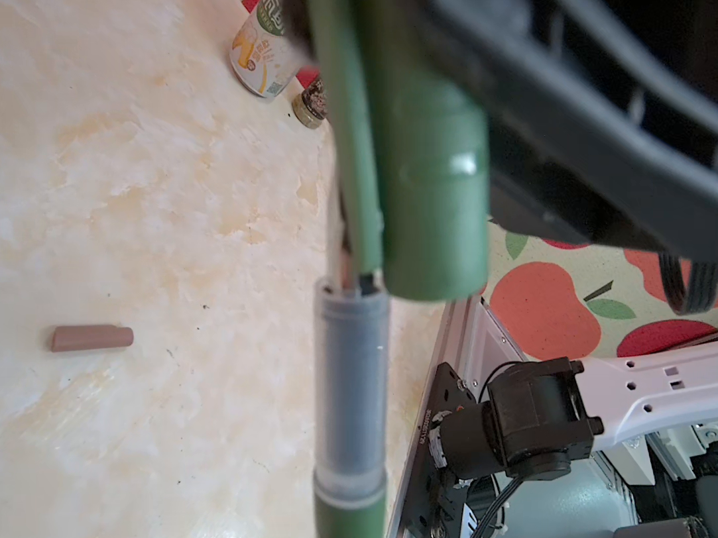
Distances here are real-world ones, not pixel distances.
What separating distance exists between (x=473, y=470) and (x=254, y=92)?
0.415 m

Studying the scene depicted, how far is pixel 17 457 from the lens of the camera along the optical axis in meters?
0.201

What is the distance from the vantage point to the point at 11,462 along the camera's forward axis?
7.80 inches

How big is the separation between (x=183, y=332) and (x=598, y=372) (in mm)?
325

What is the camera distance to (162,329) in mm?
286

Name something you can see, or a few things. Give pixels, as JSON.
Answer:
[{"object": "slim dark green pen", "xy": [349, 397]}]

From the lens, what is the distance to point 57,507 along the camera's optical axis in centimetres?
20.3

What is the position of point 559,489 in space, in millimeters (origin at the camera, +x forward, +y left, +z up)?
(624, -286, -297)

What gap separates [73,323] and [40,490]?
8.5 cm

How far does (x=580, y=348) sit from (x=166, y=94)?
2.166 ft

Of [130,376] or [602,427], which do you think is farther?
[602,427]

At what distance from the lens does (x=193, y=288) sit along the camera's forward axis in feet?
1.046

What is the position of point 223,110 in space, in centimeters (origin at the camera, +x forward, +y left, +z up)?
(43.7, 13.1, 13.9)

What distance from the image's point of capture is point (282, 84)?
47.9 cm

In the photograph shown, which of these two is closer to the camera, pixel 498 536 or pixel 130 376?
pixel 130 376

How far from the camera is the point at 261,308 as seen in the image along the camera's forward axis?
35.7 centimetres

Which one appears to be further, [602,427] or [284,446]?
[602,427]

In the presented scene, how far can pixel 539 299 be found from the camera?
0.690 metres
